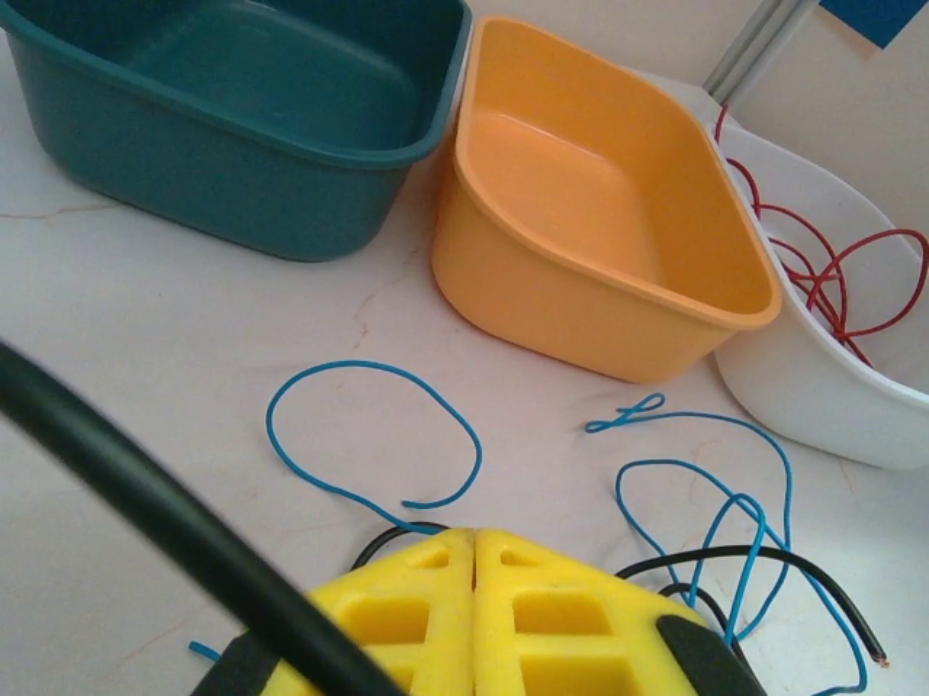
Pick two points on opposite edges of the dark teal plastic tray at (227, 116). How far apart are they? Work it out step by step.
Actual size ≈ 14.9 cm
Opposite edges: (35, 130), (443, 130)
Size in pixels = 443 - 35 = 408 px
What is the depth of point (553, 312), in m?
0.24
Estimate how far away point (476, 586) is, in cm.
7.2
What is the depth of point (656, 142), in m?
0.39
